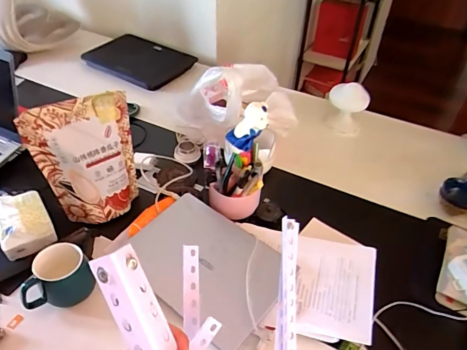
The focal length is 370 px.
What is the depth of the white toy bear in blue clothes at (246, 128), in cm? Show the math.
Edge pixels: (264, 102), (227, 154)
Actual span ≈ 12.4 cm
Apparent span = √((264 - 227)² + (154 - 102)²) = 64 px
Distance = focal length × actual span / apparent span = 370 × 12.4 / 64 = 71.7 cm
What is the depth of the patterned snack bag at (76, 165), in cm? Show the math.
Edge pixels: (72, 98), (95, 224)
Actual span ≈ 26.1 cm
Apparent span = √((95 - 72)² + (224 - 98)²) = 128 px
Distance = focal length × actual span / apparent span = 370 × 26.1 / 128 = 75.4 cm
